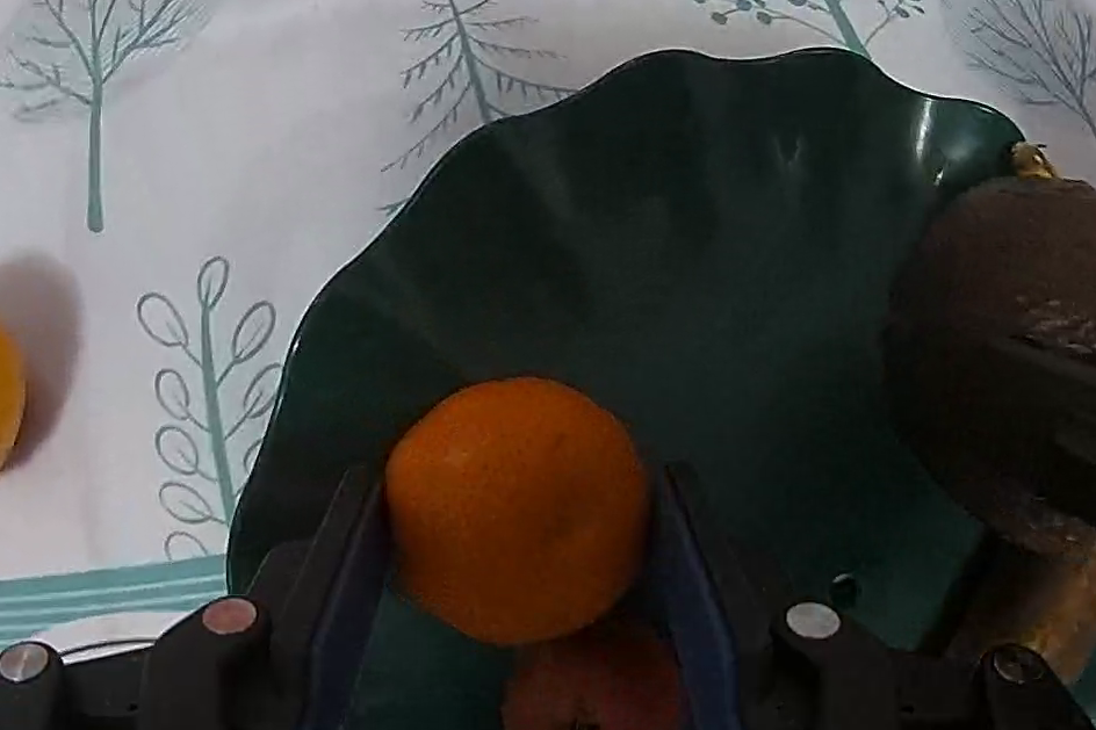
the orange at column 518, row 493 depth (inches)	3.9
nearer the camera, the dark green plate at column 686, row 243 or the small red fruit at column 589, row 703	small red fruit
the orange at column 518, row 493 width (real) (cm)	4.0
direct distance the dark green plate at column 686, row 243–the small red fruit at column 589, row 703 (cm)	9.7
